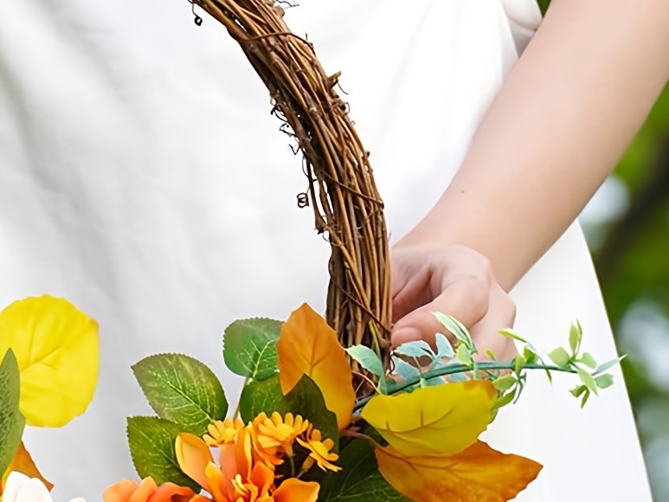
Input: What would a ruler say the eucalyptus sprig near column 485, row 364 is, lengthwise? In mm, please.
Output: 113 millimeters
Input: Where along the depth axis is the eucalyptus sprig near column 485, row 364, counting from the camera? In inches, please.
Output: 42.9 inches
